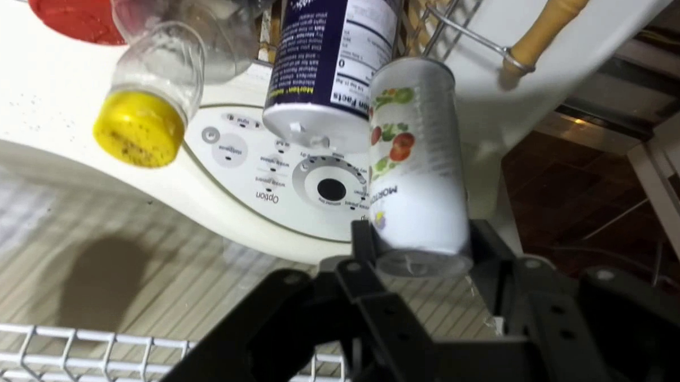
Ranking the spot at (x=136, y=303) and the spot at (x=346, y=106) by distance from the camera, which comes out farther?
The spot at (x=136, y=303).
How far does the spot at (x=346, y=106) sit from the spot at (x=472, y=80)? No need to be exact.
27 cm.
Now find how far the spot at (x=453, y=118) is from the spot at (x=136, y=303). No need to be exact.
60 cm.
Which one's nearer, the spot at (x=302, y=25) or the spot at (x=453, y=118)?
The spot at (x=453, y=118).
